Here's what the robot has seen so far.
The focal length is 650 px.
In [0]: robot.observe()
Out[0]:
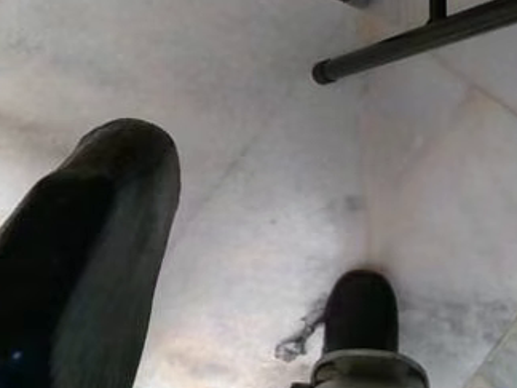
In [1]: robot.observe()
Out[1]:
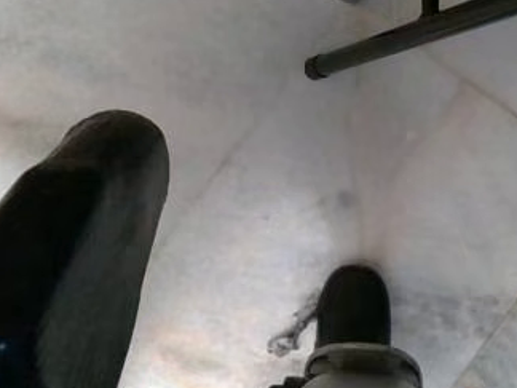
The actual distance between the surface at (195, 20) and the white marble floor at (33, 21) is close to 172 mm.
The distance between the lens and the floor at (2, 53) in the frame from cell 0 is 701 mm.
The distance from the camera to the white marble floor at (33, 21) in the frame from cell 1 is 689 mm.
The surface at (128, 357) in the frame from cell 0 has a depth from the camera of 84 mm.
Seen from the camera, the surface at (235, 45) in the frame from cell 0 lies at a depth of 665 mm.
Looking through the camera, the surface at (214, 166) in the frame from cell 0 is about 668 mm away.
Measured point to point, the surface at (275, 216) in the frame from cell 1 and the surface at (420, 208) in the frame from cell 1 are 145 mm apart.
